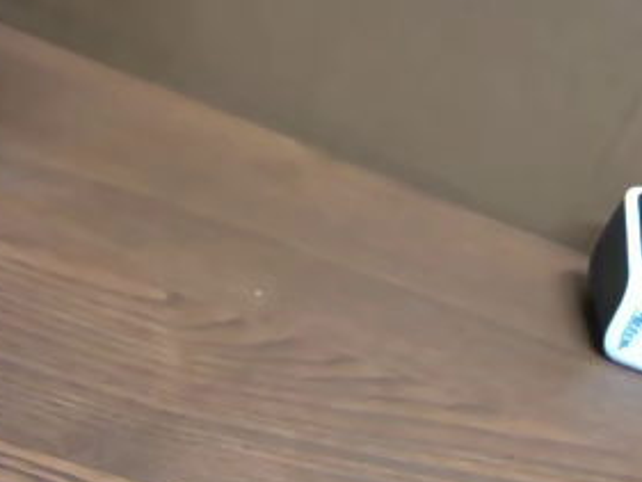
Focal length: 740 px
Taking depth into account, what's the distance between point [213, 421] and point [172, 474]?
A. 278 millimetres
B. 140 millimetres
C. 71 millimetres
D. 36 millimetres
D
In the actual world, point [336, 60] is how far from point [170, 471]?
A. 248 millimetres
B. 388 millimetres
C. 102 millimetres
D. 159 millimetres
B
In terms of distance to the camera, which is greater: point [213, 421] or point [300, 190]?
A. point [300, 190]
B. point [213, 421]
A
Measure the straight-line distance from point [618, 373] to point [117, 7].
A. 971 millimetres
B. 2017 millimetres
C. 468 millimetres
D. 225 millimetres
C
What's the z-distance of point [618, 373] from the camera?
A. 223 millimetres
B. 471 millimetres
B
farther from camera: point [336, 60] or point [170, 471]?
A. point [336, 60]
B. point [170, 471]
A
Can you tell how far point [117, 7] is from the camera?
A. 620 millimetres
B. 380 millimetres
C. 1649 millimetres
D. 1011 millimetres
A
